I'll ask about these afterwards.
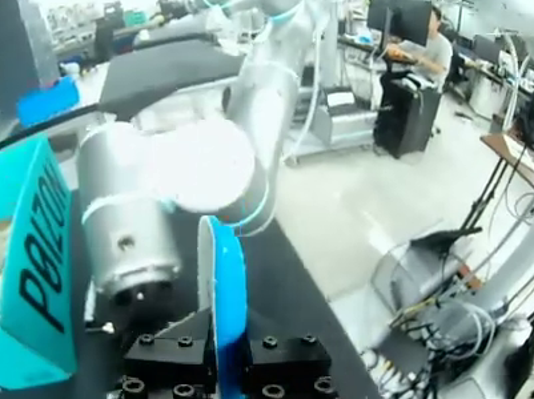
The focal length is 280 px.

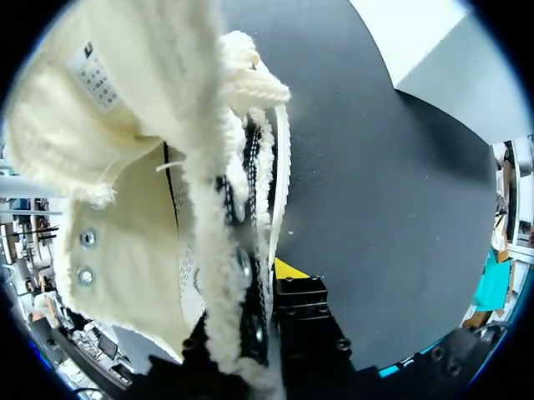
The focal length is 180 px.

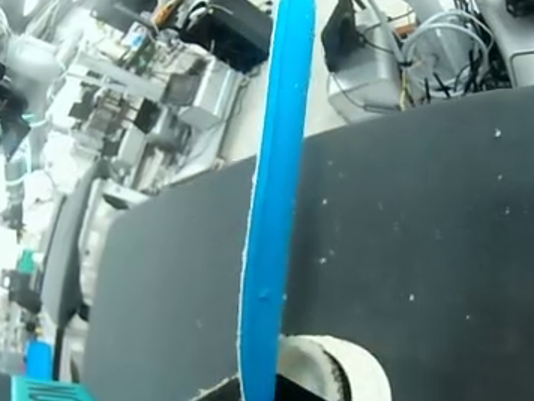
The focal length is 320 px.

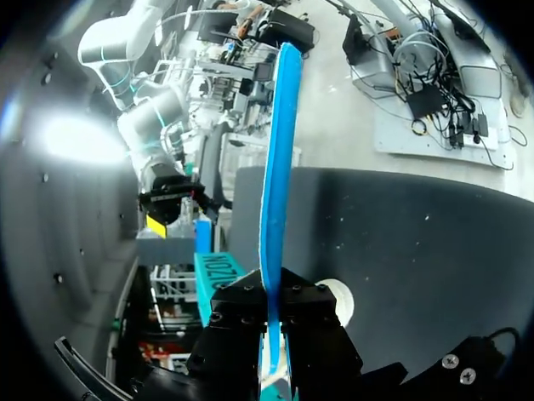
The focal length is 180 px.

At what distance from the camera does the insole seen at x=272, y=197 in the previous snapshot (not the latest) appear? ~7.5 cm
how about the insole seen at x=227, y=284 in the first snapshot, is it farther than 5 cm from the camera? yes
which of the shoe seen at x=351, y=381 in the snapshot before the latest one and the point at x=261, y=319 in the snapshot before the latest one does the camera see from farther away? the shoe seen at x=351, y=381 in the snapshot before the latest one
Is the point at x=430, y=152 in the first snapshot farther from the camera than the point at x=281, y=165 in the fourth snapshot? yes
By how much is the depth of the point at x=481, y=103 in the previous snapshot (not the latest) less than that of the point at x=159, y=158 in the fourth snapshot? 17.9 cm
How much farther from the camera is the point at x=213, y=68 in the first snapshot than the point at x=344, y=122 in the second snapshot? 105.2 cm
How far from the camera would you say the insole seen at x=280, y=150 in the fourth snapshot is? ~7.3 cm
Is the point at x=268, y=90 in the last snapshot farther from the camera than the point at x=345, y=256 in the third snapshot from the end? yes
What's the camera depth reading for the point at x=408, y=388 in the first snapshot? ~73.7 cm
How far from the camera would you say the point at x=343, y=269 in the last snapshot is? ~23.0 cm
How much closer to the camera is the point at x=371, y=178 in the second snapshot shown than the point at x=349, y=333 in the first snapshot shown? 83.3 cm
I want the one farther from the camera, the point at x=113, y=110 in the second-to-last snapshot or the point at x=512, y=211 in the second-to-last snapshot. the point at x=113, y=110 in the second-to-last snapshot
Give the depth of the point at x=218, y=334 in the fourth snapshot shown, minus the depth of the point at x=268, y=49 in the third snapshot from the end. -6.3 cm
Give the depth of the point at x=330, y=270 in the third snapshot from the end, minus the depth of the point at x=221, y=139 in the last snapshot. -110.4 cm
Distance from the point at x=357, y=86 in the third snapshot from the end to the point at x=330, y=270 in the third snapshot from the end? ~15.9 cm
